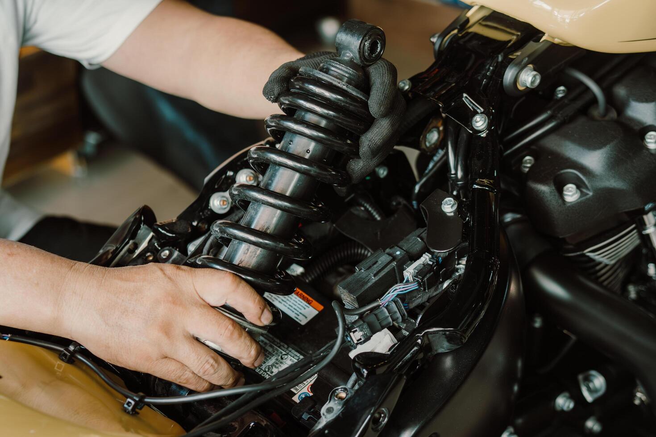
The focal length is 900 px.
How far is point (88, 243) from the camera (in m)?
1.07
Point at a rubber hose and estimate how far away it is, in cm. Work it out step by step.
Position in the image: (335, 260)
Edges: (301, 276), (364, 246)
Apparent size = sqrt((364 - 301)^2 + (276 - 246)^2) = 70 px
Physical size ≈ 6.6 cm
Distance from the camera = focal length * physical size / apparent size = 900 * 6.6 / 70 = 84.9 cm
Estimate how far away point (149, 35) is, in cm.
104.2
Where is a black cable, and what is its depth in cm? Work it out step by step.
Position in the image: (277, 377)
Edges: (196, 426), (334, 343)
Apparent size = sqrt((334 - 196)^2 + (426 - 343)^2) = 161 px
Physical size ≈ 12.5 cm
Distance from the camera = focal length * physical size / apparent size = 900 * 12.5 / 161 = 69.9 cm
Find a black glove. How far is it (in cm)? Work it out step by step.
Position in the image: (378, 108)
Edges: (291, 61), (397, 137)
Apparent size = sqrt((397 - 291)^2 + (137 - 61)^2) = 130 px
Physical size ≈ 10.8 cm
Distance from the camera = focal length * physical size / apparent size = 900 * 10.8 / 130 = 74.8 cm
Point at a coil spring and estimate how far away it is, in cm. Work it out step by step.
Position in the image: (262, 158)
Edges: (242, 278), (342, 68)
Apparent size = sqrt((342 - 242)^2 + (278 - 68)^2) = 233 px
Physical size ≈ 18.5 cm
Distance from the camera = focal length * physical size / apparent size = 900 * 18.5 / 233 = 71.5 cm
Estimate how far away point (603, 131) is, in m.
0.84
